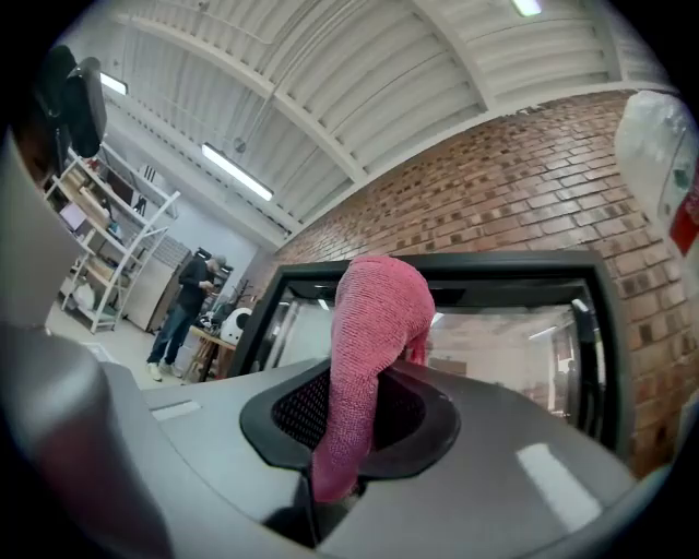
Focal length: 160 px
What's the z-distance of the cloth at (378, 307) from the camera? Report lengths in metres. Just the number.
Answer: 0.089
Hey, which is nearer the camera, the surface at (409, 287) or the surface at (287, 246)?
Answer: surface at (409, 287)
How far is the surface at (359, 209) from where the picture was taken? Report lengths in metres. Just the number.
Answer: 1.301
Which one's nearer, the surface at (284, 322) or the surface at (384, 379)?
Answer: surface at (384, 379)
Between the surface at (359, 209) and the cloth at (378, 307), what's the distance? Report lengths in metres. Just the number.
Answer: 1.334
